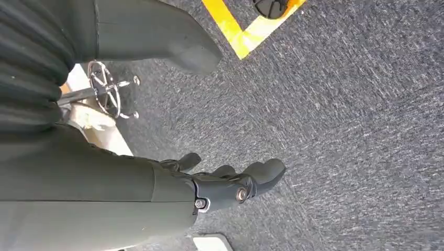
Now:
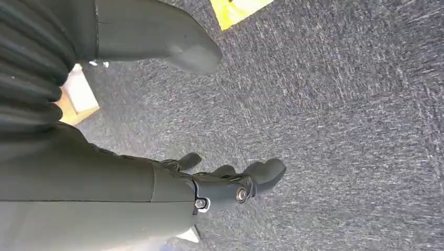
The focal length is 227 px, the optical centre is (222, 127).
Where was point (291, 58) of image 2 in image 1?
[317, 69]
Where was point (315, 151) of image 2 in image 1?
[368, 164]
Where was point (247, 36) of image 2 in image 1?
[267, 58]
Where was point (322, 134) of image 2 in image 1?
[371, 143]
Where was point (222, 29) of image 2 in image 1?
[240, 58]
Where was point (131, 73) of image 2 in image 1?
[160, 119]
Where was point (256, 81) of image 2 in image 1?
[284, 101]
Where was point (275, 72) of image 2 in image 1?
[303, 87]
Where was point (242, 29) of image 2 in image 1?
[260, 53]
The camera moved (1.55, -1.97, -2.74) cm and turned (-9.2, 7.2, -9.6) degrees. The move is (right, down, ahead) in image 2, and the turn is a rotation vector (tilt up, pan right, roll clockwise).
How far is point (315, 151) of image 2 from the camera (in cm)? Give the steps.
Same point in image 1: (368, 164)
Lens distortion: small
Without the rotation = (368, 164) rotated by (9.2, -7.2, 9.6) degrees = (324, 146)
Shift in x = 324 − 315 = 9 px, too small to triangulate
Depth ≈ 70.4 cm
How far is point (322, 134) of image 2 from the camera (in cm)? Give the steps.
Same point in image 1: (371, 143)
Lens distortion: small
Without the rotation = (371, 143) rotated by (9.2, -7.2, 9.6) degrees = (331, 127)
Shift in x = 331 − 322 = 9 px, too small to triangulate
Depth ≈ 67.1 cm
